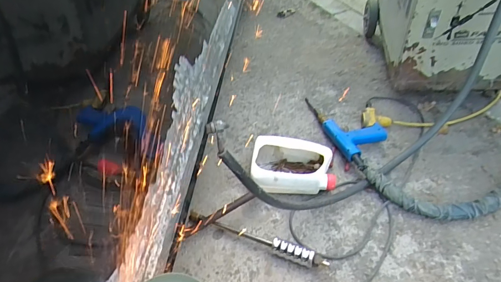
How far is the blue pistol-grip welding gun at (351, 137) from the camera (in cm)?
109.2
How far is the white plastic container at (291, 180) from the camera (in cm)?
98.0
